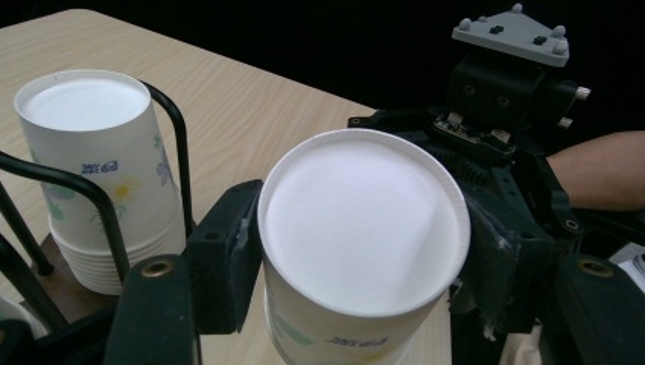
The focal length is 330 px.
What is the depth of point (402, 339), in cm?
8.3
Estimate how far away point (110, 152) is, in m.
0.150
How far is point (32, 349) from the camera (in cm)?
5.6
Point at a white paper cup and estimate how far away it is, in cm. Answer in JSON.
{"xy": [364, 222], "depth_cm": 8.3}
